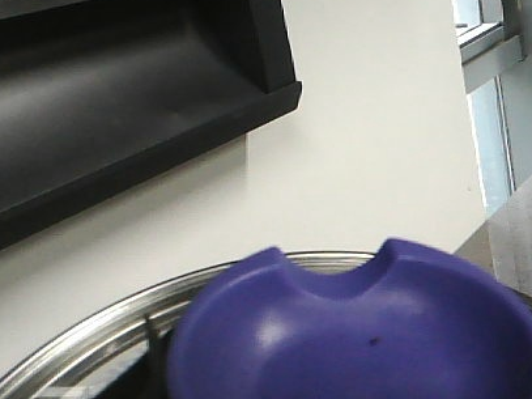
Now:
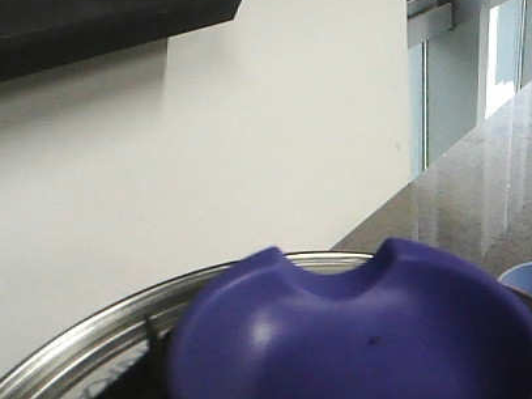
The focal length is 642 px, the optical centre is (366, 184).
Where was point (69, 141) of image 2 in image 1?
[174, 229]
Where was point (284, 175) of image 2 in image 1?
[361, 231]
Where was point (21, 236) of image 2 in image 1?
hidden
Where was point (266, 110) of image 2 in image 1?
[337, 175]
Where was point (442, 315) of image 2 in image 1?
moved
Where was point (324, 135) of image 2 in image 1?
[395, 189]
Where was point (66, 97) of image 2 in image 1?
[168, 193]
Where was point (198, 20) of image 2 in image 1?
[266, 115]
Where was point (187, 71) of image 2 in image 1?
[265, 154]
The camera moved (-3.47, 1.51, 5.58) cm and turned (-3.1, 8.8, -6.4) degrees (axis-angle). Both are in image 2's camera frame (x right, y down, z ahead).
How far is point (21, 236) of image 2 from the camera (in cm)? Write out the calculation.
Same point in image 1: hidden, so can't triangulate
Depth ≈ 41.3 cm
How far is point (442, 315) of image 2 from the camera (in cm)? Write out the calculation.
Same point in image 1: it moved, so can't triangulate
Depth ≈ 10.2 cm
